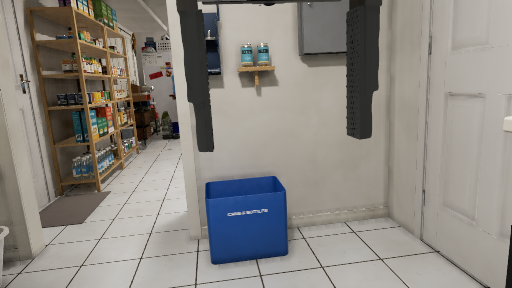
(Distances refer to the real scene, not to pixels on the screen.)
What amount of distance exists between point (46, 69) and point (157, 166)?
1498mm

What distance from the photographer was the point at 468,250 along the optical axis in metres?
1.480

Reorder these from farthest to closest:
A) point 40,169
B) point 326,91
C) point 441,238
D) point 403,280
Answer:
point 40,169 → point 326,91 → point 441,238 → point 403,280

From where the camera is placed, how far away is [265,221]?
1.674 meters

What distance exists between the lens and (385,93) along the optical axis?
198.1 cm

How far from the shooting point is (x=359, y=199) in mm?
2085

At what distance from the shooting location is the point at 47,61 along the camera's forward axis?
295.8 centimetres

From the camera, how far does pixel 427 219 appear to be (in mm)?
1753

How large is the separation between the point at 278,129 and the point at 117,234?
48.94 inches

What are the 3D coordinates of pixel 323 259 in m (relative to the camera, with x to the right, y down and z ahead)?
(0.349, 0.597, 1.674)

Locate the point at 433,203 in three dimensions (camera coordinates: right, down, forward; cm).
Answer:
(92.8, 31.1, 169.3)

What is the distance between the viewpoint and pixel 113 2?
165.24 inches

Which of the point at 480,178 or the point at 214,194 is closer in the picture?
the point at 480,178

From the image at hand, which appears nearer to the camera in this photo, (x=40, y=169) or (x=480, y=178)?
(x=480, y=178)

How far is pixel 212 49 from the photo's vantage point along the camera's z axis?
1.781 meters

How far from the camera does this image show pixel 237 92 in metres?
1.852

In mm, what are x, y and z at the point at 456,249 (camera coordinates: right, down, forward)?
(962, 506, 1555)

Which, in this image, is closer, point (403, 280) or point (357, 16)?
point (357, 16)

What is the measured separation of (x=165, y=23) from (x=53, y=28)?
127.93 inches

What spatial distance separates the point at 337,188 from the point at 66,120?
274.4 cm

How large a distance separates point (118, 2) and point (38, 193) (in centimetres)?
273.8

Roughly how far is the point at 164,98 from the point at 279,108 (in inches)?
237.84

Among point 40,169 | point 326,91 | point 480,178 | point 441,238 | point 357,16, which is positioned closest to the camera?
point 357,16
